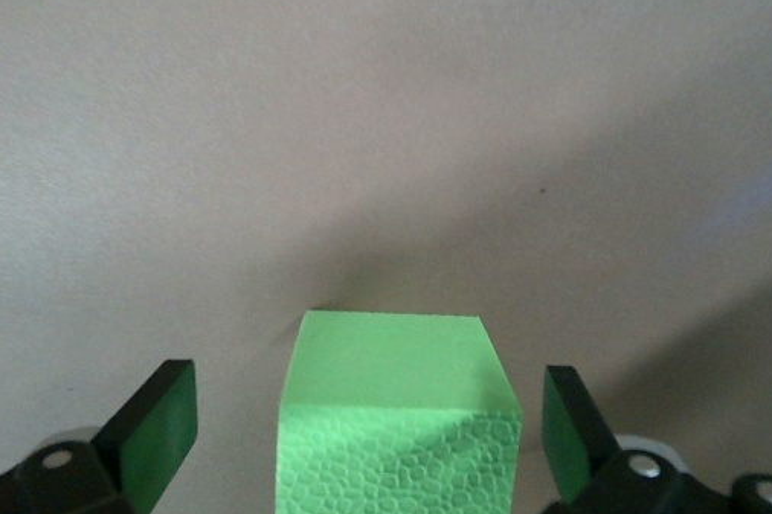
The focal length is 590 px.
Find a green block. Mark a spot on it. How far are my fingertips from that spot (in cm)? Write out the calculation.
Where the fingertips would meet: at (370, 394), depth: about 16.4 cm
Green block: at (400, 427), depth: about 14.2 cm
Forward = object depth - fingertip depth = 14.2 - 16.4 = -2.2 cm
Right of the fingertips: about 0.9 cm
Down from the fingertips: about 0.0 cm
Distance = sqrt(forward^2 + right^2 + down^2) = sqrt((-2.2)^2 + 0.9^2 + 0.0^2) = 2.4 cm
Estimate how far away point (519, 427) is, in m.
0.14
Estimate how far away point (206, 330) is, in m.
0.20
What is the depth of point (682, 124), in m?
0.20
